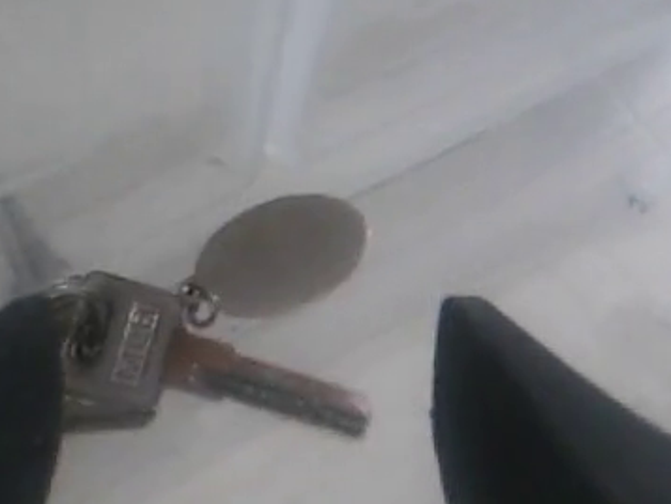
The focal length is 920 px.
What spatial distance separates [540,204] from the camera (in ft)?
1.053

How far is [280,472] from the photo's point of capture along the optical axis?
27.1 cm

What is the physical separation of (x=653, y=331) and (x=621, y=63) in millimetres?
107

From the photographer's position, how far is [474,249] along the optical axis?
1.017ft

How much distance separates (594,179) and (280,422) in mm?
139

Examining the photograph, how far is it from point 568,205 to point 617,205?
17mm

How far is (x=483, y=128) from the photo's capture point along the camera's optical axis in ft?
1.088

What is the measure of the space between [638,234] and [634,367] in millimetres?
47

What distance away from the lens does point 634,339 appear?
12.02 inches

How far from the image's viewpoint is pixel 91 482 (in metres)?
0.261

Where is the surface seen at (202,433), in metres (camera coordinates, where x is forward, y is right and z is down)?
(0.272, -0.039, 0.052)

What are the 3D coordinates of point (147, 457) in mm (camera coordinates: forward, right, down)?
(267, -53, 58)

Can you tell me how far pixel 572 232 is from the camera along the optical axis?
0.318 metres

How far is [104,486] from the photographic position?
0.261m
